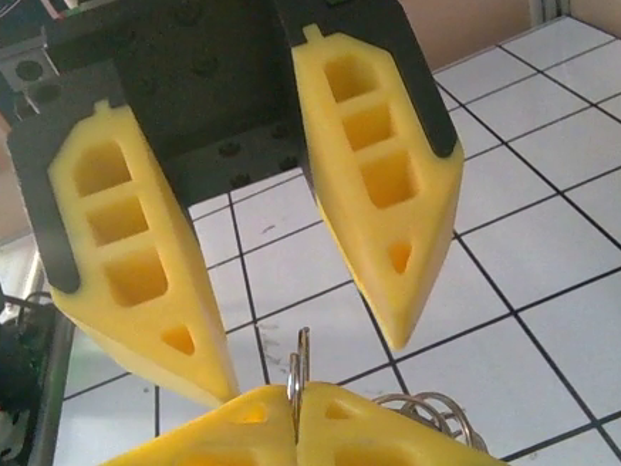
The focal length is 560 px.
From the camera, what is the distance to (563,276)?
0.449m

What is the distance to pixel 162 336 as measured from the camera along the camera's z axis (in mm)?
104

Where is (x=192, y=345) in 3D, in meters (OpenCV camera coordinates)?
(-0.022, 0.021, 0.105)

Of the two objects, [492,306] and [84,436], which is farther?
[84,436]

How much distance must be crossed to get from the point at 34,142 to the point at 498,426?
35.3cm

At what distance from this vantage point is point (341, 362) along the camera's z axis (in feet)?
1.501

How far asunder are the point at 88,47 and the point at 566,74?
2.109 feet

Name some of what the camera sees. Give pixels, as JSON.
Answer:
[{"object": "thin silvery keyring", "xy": [296, 372]}]

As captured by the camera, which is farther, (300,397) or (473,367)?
(473,367)

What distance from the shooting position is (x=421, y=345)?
1.458 ft

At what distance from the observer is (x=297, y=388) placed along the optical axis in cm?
8.9

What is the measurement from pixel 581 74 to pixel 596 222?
0.801 feet

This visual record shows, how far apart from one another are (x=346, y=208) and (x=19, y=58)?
89 millimetres

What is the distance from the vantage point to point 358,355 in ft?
1.500

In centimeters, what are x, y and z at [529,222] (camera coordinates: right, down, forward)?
(19.2, -1.0, 50.2)

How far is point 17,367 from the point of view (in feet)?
1.730

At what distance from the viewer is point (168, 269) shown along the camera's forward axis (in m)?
0.106

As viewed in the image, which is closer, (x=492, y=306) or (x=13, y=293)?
(x=492, y=306)
